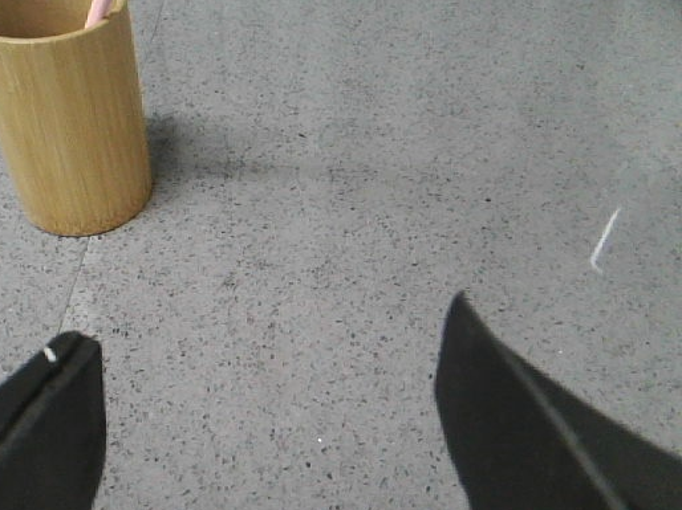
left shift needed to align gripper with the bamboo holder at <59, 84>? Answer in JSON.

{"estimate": true}

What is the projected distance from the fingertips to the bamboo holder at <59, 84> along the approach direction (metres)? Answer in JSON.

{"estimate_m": 0.21}

